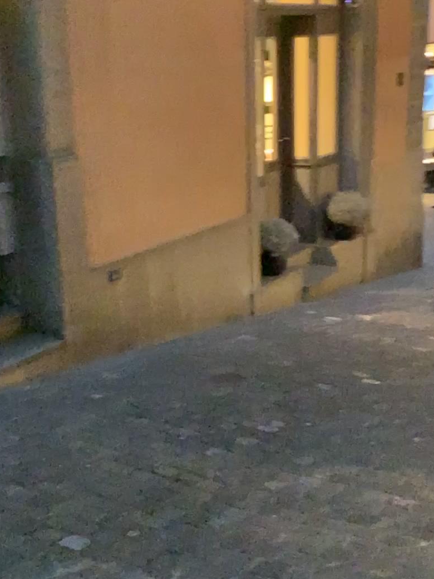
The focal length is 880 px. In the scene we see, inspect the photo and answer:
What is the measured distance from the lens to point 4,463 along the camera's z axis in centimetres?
362

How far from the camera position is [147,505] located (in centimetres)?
332

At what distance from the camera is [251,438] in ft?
13.4

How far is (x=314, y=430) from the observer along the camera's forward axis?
4.25 metres

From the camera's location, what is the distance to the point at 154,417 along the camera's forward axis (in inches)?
169

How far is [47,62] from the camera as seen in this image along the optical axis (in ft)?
15.9
